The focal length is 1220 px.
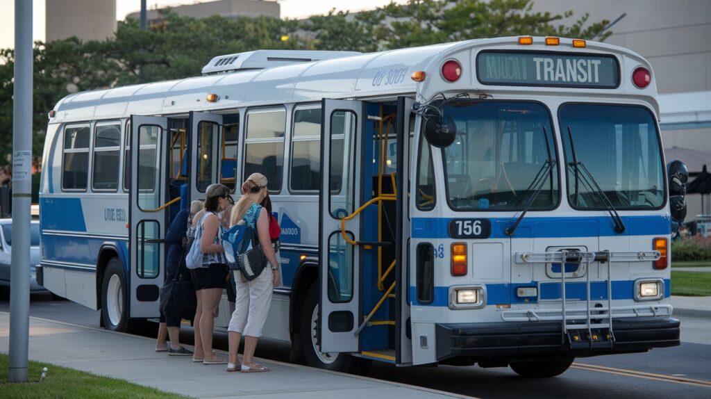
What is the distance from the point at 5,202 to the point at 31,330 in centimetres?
716

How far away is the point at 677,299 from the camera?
2103cm

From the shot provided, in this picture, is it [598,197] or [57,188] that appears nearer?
[598,197]

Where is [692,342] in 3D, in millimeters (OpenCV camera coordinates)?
(4245, 1797, 15352)

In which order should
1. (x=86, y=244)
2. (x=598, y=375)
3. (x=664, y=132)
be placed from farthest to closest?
(x=664, y=132)
(x=86, y=244)
(x=598, y=375)

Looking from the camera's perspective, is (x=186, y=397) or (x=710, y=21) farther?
(x=710, y=21)

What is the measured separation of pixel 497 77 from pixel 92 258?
765cm

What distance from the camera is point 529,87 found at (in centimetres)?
1051

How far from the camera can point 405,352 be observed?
1055 cm

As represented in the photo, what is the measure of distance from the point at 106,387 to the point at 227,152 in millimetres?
4300

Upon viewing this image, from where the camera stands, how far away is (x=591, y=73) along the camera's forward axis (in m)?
10.9

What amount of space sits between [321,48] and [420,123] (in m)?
36.0

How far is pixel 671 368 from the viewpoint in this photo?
12.7 metres

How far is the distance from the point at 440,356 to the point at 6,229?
14449 millimetres

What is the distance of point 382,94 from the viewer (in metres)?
10.9

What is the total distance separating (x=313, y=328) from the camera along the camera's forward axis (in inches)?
468

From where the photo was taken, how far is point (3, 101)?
1734 inches

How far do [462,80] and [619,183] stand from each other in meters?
1.73

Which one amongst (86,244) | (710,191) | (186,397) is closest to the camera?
(186,397)

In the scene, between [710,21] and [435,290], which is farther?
[710,21]

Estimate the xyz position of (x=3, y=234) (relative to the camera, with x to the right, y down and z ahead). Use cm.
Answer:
(-644, 64, 2230)

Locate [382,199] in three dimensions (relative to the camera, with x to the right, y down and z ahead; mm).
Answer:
(242, -3, 11016)

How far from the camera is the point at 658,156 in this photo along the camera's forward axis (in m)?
11.0
